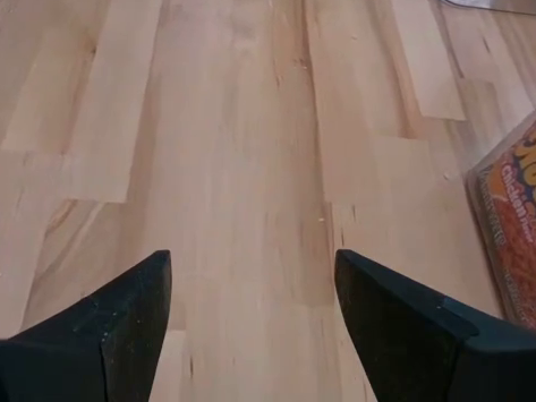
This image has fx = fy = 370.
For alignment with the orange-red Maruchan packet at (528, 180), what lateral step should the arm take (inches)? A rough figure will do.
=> 7 to the right
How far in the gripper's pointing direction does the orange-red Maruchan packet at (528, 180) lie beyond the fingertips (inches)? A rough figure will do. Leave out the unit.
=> 5
